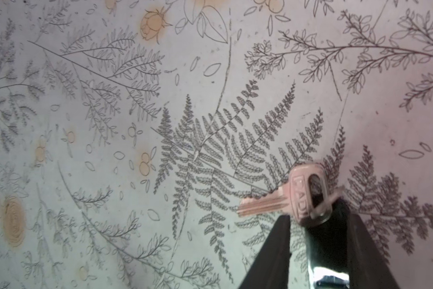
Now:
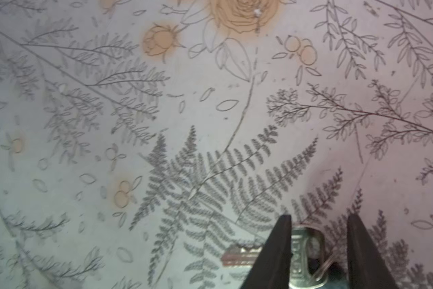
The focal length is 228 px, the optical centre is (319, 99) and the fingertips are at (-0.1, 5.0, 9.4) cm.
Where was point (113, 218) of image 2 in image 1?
[141, 185]
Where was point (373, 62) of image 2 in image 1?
out of view
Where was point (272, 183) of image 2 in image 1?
[259, 134]
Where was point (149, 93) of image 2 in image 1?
[151, 73]
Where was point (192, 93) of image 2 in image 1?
[183, 65]
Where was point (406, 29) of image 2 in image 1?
out of view
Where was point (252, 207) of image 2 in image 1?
[245, 160]
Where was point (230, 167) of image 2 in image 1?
[222, 127]
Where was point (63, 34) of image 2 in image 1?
[85, 39]
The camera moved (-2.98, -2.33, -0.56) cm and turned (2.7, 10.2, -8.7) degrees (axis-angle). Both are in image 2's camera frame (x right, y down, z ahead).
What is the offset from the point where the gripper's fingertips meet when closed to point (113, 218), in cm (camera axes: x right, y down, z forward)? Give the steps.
Match in image 1: (141, 185)
Lens distortion: small
With the camera's turn undone = (141, 185) rotated by (-2.7, -10.2, 8.7) degrees = (44, 178)
Parallax in x = 44 - 113 = -69 px
Pixels from centre = 44 - 319 = -275 px
Depth = (focal length * move right - pixels from centre * move ahead) / parallax = (228 * (-2.98) - (-275) * (-0.56)) / (-69) = (-679.44 - 154) / (-69) = -833.44 / (-69) = 12.1 cm
Right of the camera ≈ -11.0 cm
Down from the camera ≈ 6.0 cm
Offset = (right, down, depth) - fingertips = (-11.0, 6.0, 12.1) - (-0.1, 5.0, 9.4) = (-10.9, 1.0, 2.7) cm
Between the fingers? no
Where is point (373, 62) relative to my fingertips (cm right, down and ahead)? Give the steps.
Match in image 1: out of view, so can't triangulate
Depth by eye ≈ 11.3 cm
Right of the camera = (x - centre x) * depth / focal length = (373 - 319) * 11.3 / 228 = 2.7 cm
Down from the camera = (y - centre y) * depth / focal length = (62 - 99) * 11.3 / 228 = -1.8 cm
Offset = (right, down, depth) - fingertips = (2.7, -1.8, 11.3) - (-0.1, 5.0, 9.4) = (2.8, -6.8, 1.9) cm
Between the fingers? no
